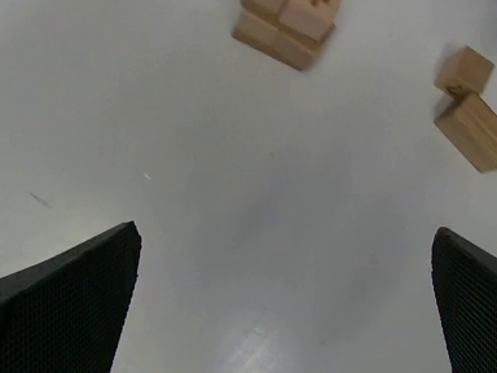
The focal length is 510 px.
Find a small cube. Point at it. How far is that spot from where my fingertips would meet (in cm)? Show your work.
Where the fingertips would meet: pixel (282, 236), depth ~ 14.9 cm
Small cube: pixel (466, 71), depth ~ 39.6 cm
Forward = object depth - fingertip depth = 39.6 - 14.9 = 24.7 cm
Right of the fingertips ~ 13.5 cm
Down from the fingertips ~ -9.9 cm
Distance = sqrt(forward**2 + right**2 + down**2) = sqrt(24.7**2 + 13.5**2 + (-9.9)**2) = 29.8 cm
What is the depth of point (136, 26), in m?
0.363
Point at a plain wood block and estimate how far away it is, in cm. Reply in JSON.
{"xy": [469, 123], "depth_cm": 39.1}
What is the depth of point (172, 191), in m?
0.357
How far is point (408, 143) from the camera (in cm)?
40.8
